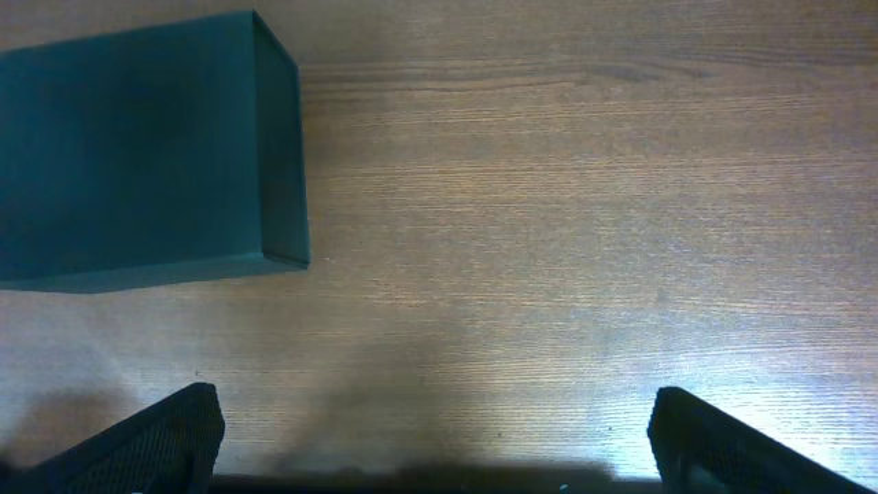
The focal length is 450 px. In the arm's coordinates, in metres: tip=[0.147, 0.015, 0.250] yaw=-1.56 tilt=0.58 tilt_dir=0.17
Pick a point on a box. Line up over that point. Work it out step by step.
Box: pixel (154, 172)
Spot straight below the gripper: (469, 335)
Error right in the picture ~ -0.219 m
Error up in the picture ~ 0.115 m
Picture right, in the arm's axes = (cos(yaw), sin(yaw)) = (cos(-1.56), sin(-1.56)) = (0.011, -1.000)
Picture up, in the arm's axes = (-sin(yaw), cos(yaw)) = (1.000, 0.011)
Move = error right * picture right + error up * picture up = -0.219 * (0.011, -1.000) + 0.115 * (1.000, 0.011) = (0.113, 0.220) m
New position = tip + move = (0.147, 0.015) + (0.113, 0.220) = (0.260, 0.235) m
Distance to move = sqrt(0.113**2 + 0.220**2) = 0.247 m
Already lined up (within 0.02 m)? 0.247 >= 0.02, so no
